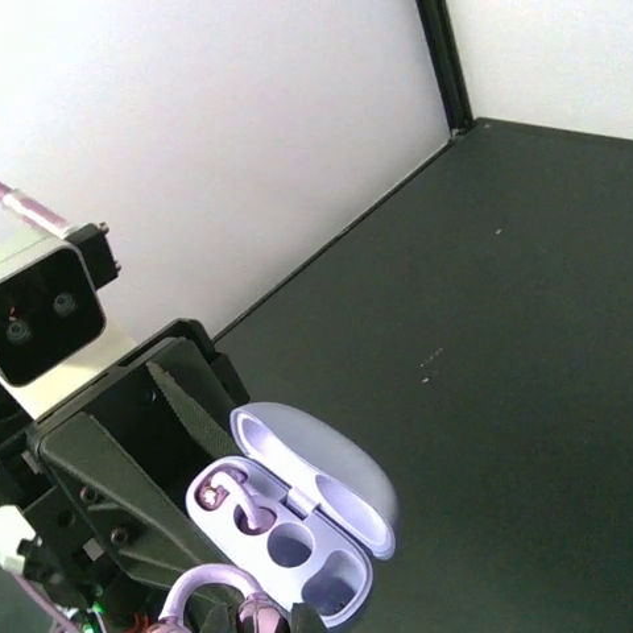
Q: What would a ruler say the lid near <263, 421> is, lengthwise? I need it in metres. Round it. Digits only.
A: 0.06
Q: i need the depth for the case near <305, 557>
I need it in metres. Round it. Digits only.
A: 0.16
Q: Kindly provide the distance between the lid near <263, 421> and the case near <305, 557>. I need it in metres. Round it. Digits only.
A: 0.04
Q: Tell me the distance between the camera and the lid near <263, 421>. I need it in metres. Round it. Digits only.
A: 0.17
